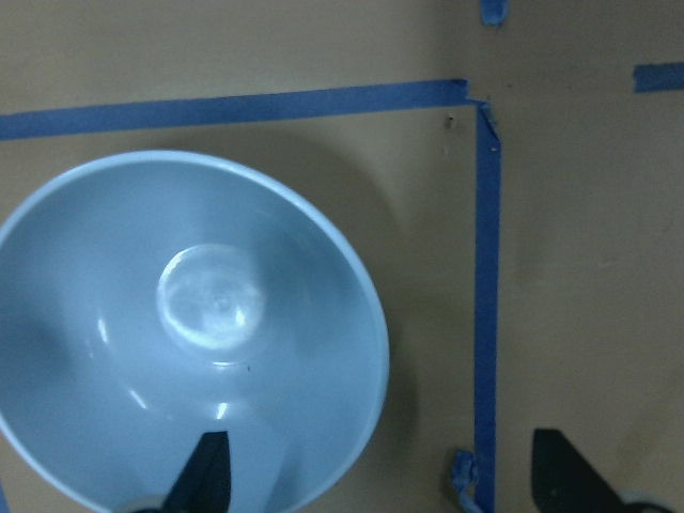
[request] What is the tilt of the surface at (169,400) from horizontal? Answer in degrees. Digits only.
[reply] 42
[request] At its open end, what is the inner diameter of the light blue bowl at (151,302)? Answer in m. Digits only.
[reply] 0.129
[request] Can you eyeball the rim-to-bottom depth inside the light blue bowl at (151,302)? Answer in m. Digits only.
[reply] 0.049
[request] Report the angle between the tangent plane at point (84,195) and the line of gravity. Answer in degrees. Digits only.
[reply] 33
